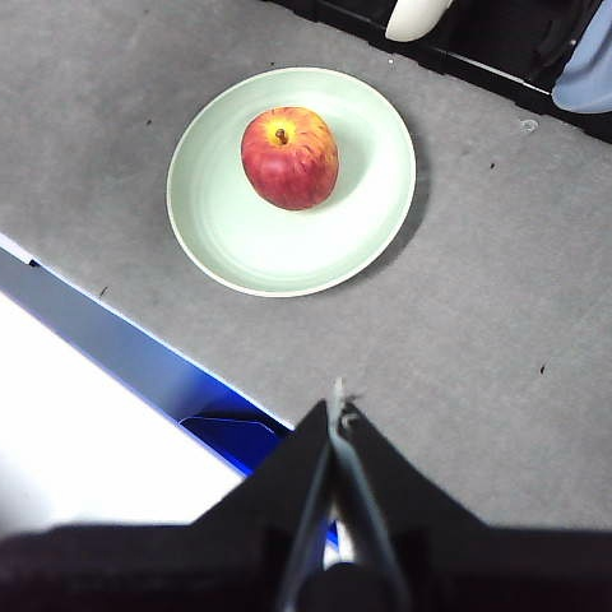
Query: Is it false that the apple at (288,143) is smaller than the green plate at (263,249) in real life?
Result: No
Query: If an opening were sized for the green plate at (263,249) but the apple at (288,143) needed to pass through, would it be too narrow or too wide?
Result: Too wide
